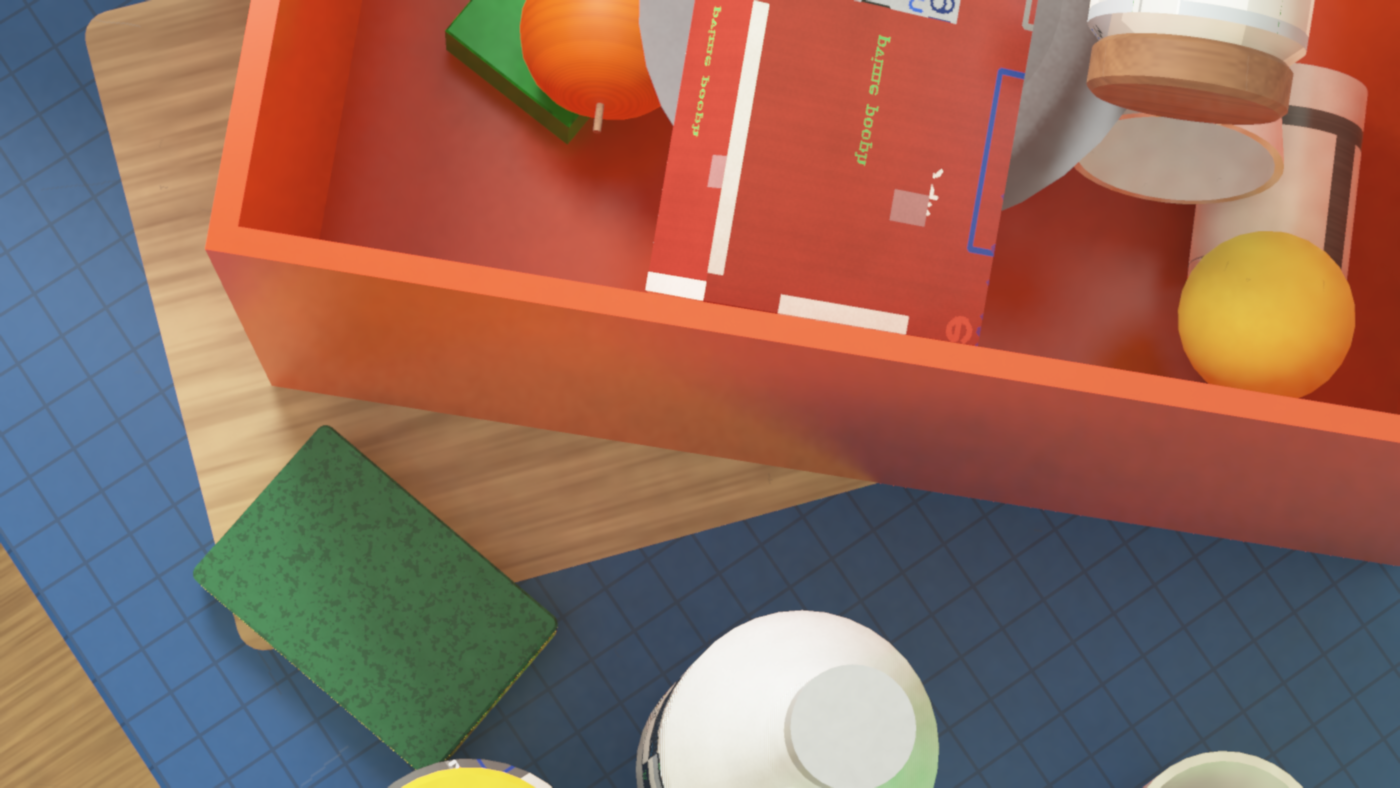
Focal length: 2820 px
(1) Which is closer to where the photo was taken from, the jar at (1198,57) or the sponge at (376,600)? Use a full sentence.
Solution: Between the sponge at (376,600) and the jar at (1198,57), the nearer to the camera turns out to be the jar.
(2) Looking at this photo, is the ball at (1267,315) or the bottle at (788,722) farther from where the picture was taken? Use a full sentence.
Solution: Comparing the ball at (1267,315) with the bottle at (788,722), the object at greater depth is the ball.
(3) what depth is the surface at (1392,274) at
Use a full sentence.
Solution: From the viewpoint of this photo, the surface at (1392,274) is 100.6 cm away.
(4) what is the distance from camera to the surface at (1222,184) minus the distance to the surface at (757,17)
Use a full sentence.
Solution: Seen from the camera, the surface at (1222,184) lies further off than the surface at (757,17) by about 16.2 cm.
